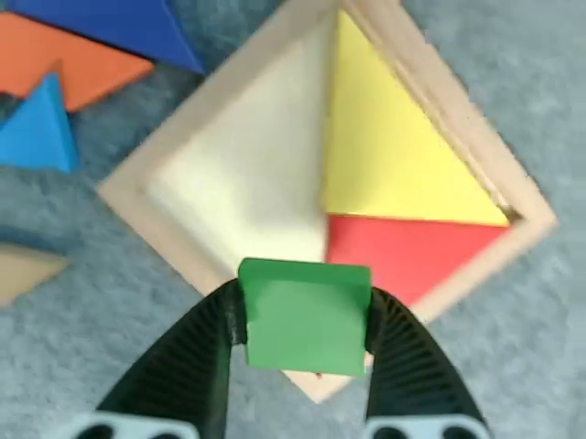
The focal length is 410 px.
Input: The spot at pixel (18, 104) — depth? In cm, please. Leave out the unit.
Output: 14.7
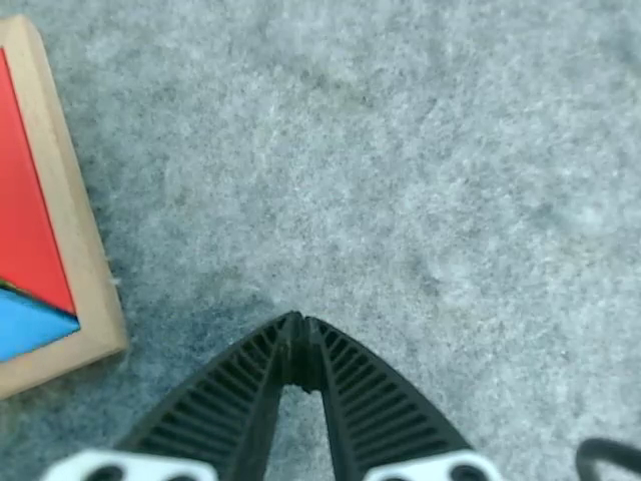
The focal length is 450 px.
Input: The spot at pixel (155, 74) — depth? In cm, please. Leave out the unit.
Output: 15.5
